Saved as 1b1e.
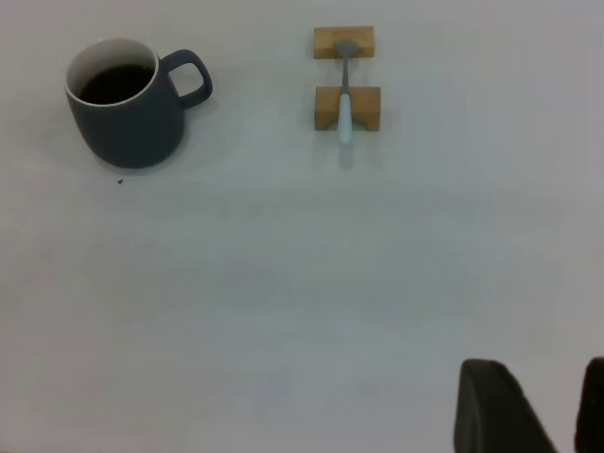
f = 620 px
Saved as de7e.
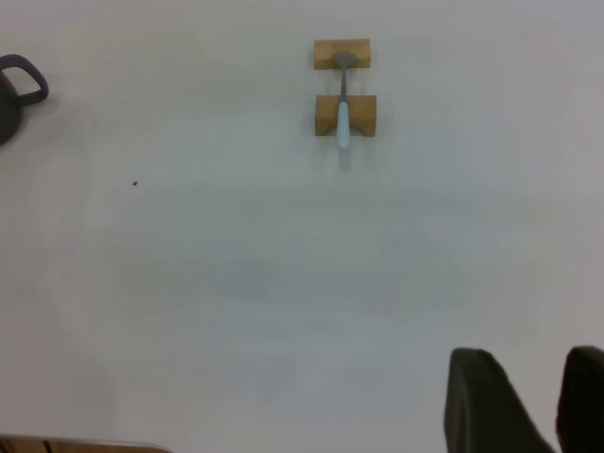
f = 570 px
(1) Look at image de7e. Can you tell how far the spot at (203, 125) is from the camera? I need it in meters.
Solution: Estimated at 0.613 m.
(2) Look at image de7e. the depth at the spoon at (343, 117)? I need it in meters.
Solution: Somewhere near 0.566 m.
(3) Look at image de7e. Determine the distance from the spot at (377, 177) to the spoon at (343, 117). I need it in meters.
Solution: The distance is about 0.068 m.
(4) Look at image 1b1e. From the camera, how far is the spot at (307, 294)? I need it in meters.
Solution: The camera is 0.514 m from the spot at (307, 294).
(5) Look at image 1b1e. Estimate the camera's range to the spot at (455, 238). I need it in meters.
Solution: That's 0.537 m.
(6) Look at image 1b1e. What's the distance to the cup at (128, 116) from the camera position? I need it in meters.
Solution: Estimated at 0.525 m.
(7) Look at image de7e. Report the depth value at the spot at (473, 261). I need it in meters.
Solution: 0.520 m or so.
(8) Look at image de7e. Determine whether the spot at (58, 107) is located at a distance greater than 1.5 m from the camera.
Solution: No.
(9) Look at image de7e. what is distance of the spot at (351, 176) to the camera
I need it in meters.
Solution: The spot at (351, 176) sits about 0.573 m away.
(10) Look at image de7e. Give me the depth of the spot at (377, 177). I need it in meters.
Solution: Somewhere near 0.570 m.
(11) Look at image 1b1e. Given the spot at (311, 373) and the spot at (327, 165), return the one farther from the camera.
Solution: the spot at (327, 165)
